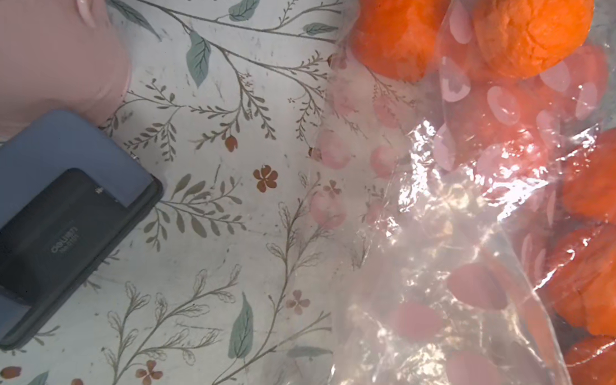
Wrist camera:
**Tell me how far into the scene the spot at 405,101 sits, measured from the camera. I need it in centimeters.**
I'd estimate 29.5 cm.

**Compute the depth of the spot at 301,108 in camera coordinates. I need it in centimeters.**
I'd say 27.9 cm.

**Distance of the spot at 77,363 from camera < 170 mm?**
nope

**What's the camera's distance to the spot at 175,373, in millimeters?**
Close to 217 mm.

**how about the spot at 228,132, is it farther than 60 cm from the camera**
nope

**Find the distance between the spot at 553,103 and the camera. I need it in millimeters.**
Roughly 229 mm.

